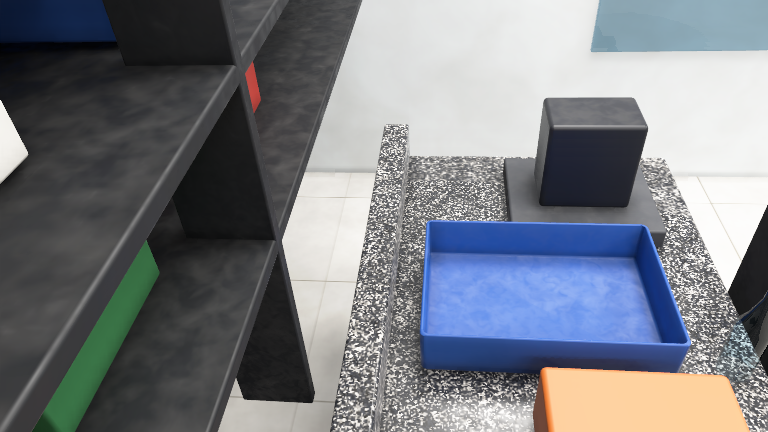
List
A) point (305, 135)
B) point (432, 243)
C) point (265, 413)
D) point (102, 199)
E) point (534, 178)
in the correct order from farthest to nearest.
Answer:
point (265, 413)
point (534, 178)
point (432, 243)
point (305, 135)
point (102, 199)

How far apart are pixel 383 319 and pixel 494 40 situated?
71.07 inches

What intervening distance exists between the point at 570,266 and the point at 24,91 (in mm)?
1256

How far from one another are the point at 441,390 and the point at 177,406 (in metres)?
0.661

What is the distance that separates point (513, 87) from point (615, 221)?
1.395m

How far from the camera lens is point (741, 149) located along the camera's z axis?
2.931m

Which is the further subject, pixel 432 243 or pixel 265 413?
pixel 265 413

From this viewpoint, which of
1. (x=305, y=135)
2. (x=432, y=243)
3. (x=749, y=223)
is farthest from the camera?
(x=749, y=223)

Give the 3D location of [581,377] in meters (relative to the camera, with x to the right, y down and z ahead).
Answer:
(0.367, 0.301, 1.106)

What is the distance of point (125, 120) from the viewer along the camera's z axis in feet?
2.312

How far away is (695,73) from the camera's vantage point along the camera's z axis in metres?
2.705

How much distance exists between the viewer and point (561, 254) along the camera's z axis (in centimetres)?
156.6

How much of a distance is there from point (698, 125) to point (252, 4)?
2.565 meters

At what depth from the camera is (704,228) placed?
9.025 feet

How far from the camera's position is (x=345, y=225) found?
2.905m

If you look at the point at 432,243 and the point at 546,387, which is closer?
the point at 546,387

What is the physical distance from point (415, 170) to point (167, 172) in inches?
52.98

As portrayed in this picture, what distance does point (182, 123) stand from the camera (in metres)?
0.692

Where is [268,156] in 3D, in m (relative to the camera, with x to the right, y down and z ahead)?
(-0.235, -0.121, 1.211)

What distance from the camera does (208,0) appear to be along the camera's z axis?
75.2cm

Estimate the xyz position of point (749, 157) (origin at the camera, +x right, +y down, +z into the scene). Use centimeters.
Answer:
(181.6, -29.1, 295.5)

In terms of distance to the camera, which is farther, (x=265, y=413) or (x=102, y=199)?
(x=265, y=413)

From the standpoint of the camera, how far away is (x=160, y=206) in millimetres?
602
